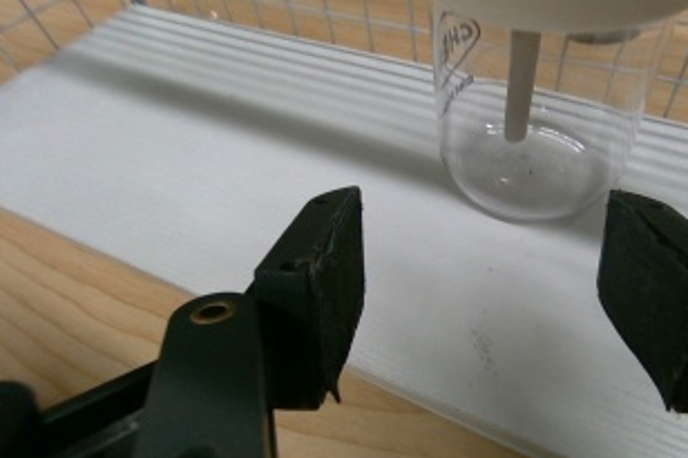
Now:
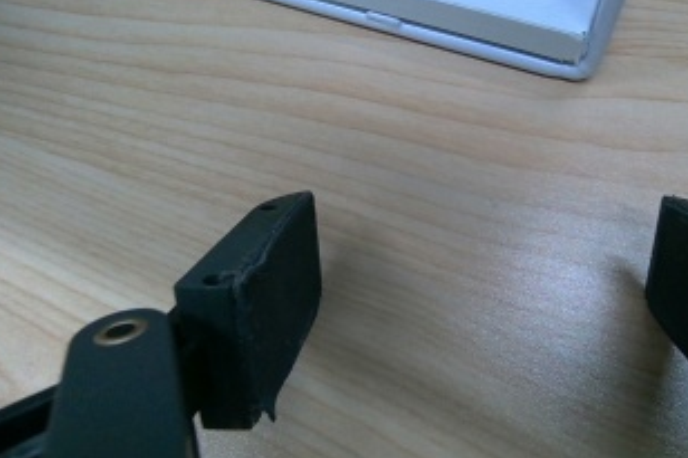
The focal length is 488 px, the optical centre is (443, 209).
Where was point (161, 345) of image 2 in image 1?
on the gripper
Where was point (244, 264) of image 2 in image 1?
on the gripper
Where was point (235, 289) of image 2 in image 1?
on the gripper
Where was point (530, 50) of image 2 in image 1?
out of view
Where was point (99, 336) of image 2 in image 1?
on the gripper
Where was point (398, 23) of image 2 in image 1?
out of view
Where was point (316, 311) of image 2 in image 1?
on the gripper
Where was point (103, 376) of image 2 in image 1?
on the gripper
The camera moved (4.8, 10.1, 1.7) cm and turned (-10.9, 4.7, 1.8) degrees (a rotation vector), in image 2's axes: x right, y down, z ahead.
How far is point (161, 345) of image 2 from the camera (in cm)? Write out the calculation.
Same point in image 1: it moves with the camera, so can't triangulate
Depth: about 5.7 cm
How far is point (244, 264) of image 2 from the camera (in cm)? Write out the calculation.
Same point in image 1: it moves with the camera, so can't triangulate
Depth: about 6.5 cm
